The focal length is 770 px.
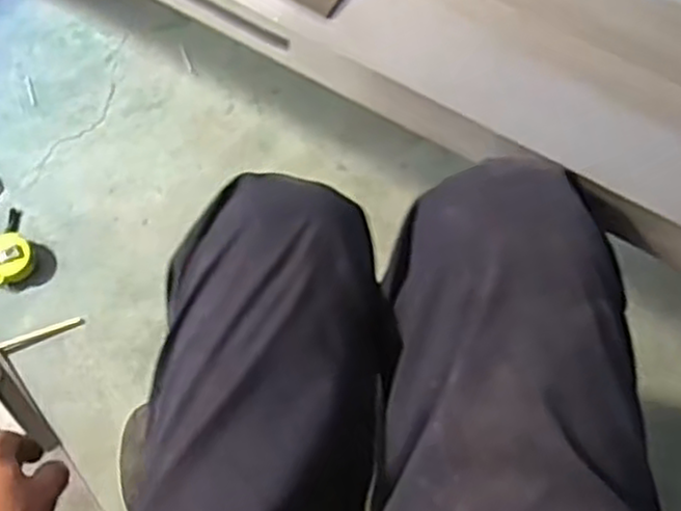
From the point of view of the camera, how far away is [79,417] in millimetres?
917

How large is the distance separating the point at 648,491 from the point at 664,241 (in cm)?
17.0

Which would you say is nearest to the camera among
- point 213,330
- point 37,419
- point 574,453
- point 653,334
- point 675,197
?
point 574,453

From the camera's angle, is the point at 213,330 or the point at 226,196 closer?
the point at 213,330

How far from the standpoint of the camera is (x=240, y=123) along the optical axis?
42.38 inches

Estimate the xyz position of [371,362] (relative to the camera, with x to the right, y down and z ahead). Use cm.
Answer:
(1.9, 7.3, 52.7)

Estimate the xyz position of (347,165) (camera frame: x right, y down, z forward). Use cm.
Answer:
(0.5, -12.3, 107.5)

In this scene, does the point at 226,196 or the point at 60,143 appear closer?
the point at 226,196

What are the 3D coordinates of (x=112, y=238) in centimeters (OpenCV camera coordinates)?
(-31.1, -2.3, 101.7)

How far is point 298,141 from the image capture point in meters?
1.08

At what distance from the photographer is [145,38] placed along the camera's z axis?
111.4cm

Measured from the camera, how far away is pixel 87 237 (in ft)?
3.32

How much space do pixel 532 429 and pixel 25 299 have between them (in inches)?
28.90

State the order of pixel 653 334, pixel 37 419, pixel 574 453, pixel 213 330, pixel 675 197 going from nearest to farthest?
1. pixel 574 453
2. pixel 213 330
3. pixel 675 197
4. pixel 37 419
5. pixel 653 334

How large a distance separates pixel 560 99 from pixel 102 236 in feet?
2.15

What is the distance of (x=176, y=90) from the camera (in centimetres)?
108.9

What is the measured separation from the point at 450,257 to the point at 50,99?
0.80 meters

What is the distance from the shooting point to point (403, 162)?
1.07 metres

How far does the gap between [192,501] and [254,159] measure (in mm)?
669

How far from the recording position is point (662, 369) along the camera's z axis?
1.02 m

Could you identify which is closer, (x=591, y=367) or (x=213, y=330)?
(x=591, y=367)

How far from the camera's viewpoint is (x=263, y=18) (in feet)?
1.90

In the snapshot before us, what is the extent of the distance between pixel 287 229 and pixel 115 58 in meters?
0.70
